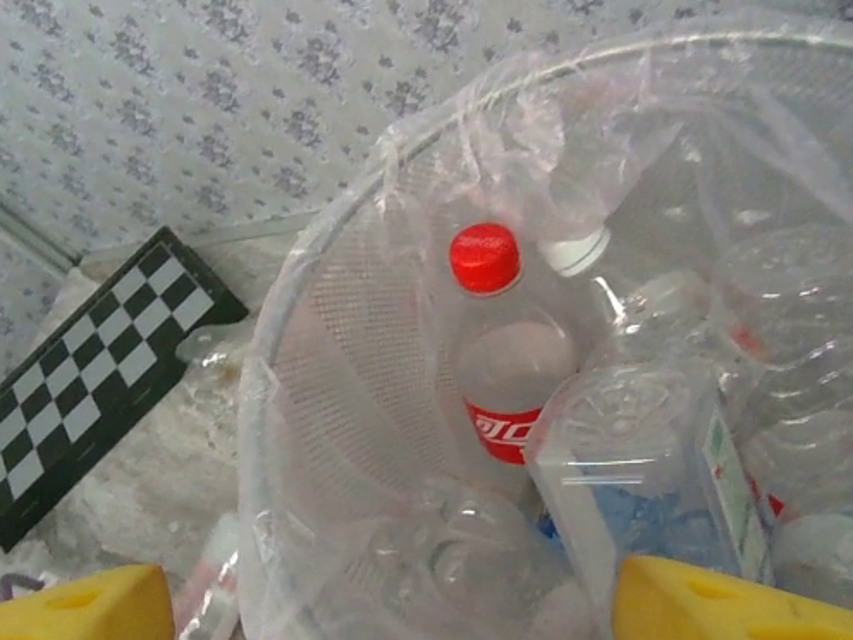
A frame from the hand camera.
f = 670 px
Seen in this image, does the gripper lie left or right of the bottle at column 515, row 351?
Left
As pictured, are the gripper fingers to the right or the left of the red cap at column 484, row 257?
Left
